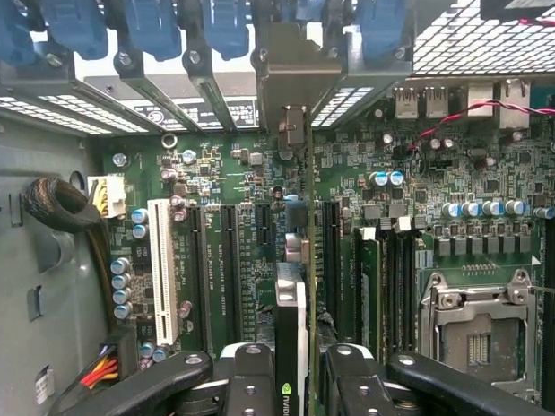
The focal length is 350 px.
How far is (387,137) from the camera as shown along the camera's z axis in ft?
0.681

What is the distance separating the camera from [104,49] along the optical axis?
9.8 cm

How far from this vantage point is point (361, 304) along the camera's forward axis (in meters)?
0.215

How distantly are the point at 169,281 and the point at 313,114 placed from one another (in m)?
0.127

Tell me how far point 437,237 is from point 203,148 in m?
0.155

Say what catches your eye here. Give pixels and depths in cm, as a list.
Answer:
- gpu (293, 336): 13.0 cm
- CPU socket (478, 328): 22.4 cm
- green motherboard (420, 184): 21.9 cm

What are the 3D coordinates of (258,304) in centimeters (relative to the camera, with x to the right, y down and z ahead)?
(-1.2, 6.0, 22.0)

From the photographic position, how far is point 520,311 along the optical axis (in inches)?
8.76

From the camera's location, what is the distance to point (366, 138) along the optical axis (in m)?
0.216

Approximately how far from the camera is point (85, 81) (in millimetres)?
111

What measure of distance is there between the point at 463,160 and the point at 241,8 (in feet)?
0.591

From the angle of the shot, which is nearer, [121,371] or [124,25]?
[124,25]

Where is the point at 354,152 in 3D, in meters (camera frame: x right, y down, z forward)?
(0.047, -0.034, 0.217)

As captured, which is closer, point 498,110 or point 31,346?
point 31,346

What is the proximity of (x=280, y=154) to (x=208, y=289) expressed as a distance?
9.3cm

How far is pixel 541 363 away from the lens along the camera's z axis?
9.03 inches

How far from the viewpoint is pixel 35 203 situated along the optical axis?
0.486 feet
